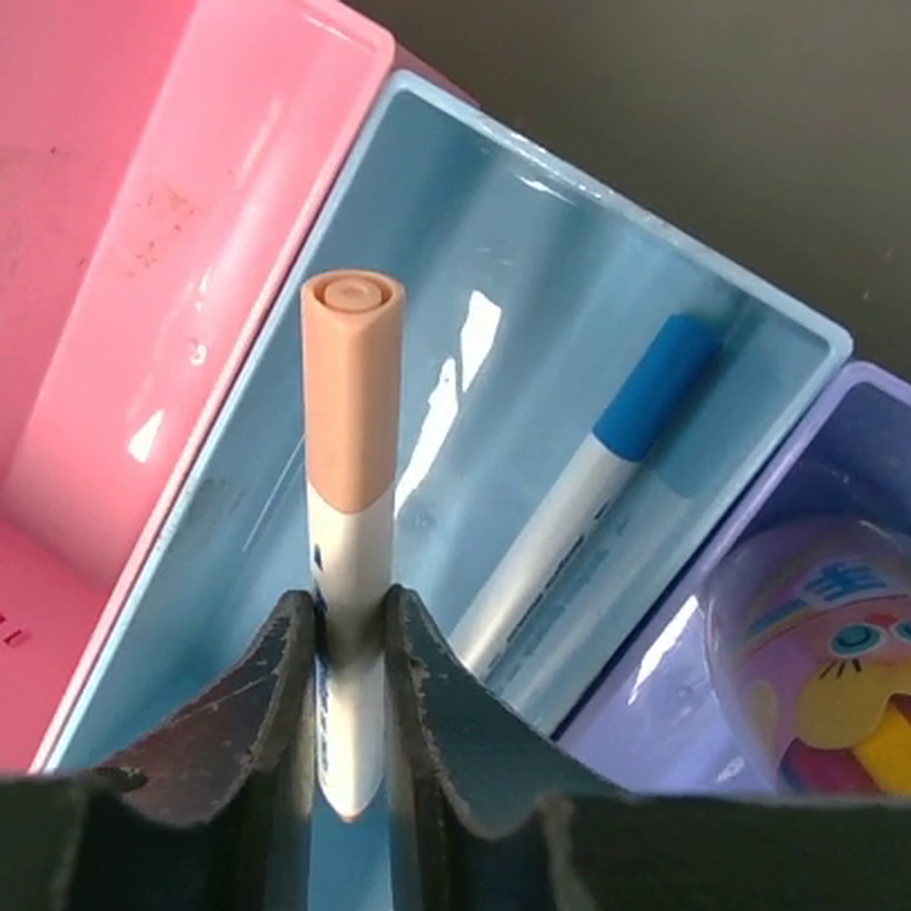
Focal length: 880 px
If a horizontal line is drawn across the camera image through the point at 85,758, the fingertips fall above it.
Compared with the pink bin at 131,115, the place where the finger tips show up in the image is lower.
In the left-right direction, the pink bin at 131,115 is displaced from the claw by 5.2 cm to the left.
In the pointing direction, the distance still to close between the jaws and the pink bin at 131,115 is 11.3 cm.
